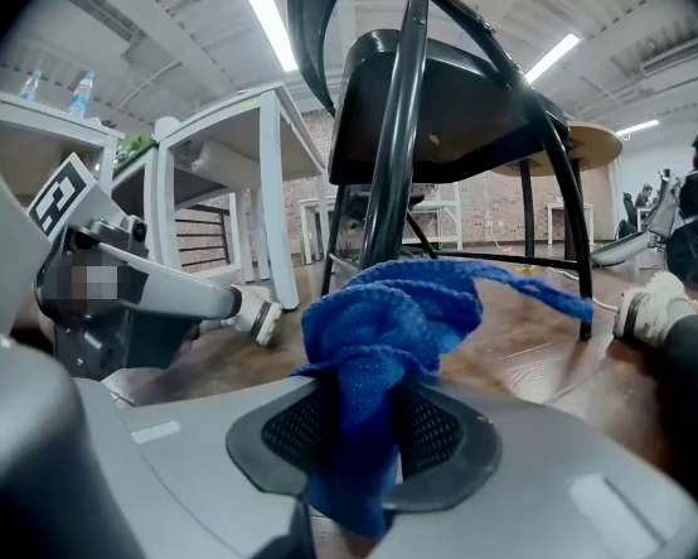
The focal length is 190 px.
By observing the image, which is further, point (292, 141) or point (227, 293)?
point (292, 141)

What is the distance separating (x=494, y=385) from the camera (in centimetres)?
19.6

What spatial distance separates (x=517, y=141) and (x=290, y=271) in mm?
681

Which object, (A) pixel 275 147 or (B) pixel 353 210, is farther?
(B) pixel 353 210

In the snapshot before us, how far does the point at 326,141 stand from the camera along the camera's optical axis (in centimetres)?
250.2

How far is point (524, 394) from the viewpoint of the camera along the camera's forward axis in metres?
0.163

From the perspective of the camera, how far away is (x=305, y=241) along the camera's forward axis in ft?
7.382

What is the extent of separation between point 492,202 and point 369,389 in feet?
11.710

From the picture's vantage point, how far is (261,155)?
500 millimetres

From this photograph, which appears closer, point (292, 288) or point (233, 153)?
point (292, 288)

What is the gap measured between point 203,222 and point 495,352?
3107mm

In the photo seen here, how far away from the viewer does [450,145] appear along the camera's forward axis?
1.098ft

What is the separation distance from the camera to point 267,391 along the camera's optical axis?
0.066 metres

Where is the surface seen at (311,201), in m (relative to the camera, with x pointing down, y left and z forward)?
(-0.911, 0.442, 2.124)

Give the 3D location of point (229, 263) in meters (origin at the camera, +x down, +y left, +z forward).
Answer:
(-0.256, 1.891, 2.780)

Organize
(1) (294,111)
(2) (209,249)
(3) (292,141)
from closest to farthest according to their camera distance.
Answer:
(1) (294,111), (3) (292,141), (2) (209,249)

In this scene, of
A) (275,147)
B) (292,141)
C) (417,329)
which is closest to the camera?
(417,329)

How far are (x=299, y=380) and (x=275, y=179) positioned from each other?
596 mm

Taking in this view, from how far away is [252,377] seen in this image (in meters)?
0.287

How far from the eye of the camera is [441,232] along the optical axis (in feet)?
8.615

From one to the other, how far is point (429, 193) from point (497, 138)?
259.7 cm

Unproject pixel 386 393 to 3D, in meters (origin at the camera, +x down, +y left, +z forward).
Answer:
(0.054, -0.017, 0.081)

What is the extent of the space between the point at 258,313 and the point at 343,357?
340 millimetres
